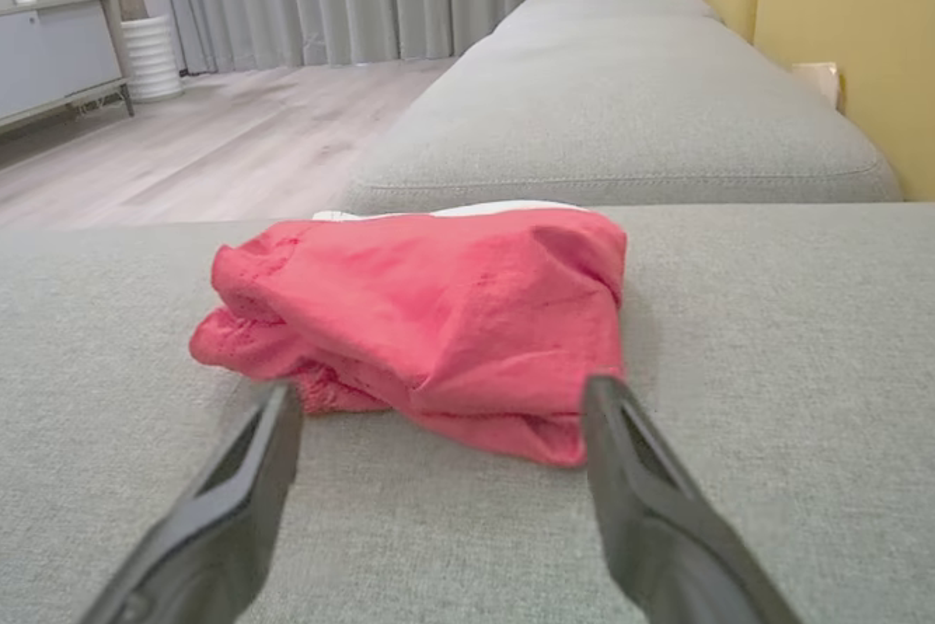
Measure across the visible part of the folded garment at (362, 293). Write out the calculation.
Real span ≈ 15.0 cm
Endpoints: (214, 262), (621, 349)
Apparent span = √((621 − 214)² + (349 − 262)²) = 416 px
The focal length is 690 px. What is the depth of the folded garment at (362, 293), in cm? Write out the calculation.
Distance from the camera = focal length × real span ÷ apparent span = 690 × 15.0 ÷ 416 = 24.9 cm
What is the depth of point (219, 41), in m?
3.97
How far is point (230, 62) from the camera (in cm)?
401.2
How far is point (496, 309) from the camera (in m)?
0.24
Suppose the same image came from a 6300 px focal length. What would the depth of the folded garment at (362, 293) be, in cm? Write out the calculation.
Distance from the camera = focal length × real span ÷ apparent span = 6300 × 15.0 ÷ 416 = 227.2 cm
